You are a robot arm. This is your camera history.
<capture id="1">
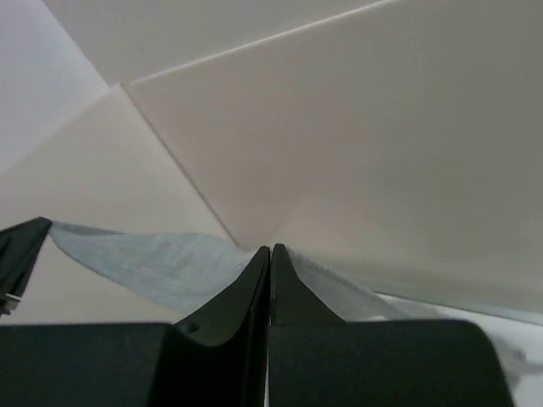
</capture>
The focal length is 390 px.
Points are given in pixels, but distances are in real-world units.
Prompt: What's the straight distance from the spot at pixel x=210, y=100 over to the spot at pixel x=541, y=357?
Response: About 68 cm.

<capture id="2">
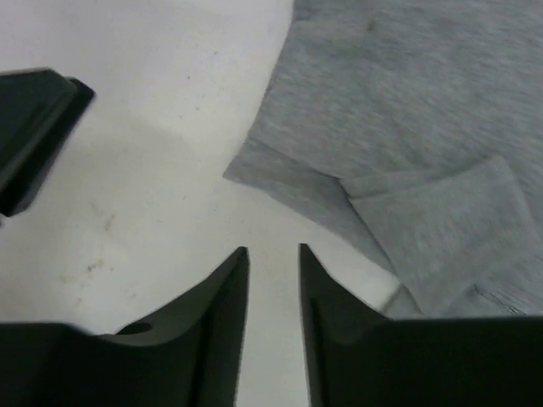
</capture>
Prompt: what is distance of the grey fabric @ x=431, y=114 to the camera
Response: About 21 cm.

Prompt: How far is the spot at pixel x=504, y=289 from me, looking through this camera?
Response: About 20 cm.

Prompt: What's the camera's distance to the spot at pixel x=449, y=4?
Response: About 19 cm.

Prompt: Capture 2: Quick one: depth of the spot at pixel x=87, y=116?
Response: About 34 cm.

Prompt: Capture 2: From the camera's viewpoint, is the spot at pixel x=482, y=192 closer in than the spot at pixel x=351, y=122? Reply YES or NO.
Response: YES.

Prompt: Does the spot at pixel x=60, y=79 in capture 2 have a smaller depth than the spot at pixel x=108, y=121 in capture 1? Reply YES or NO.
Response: YES.

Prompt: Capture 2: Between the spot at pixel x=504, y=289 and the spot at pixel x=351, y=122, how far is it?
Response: About 12 cm.

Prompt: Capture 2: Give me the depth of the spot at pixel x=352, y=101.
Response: About 23 cm.

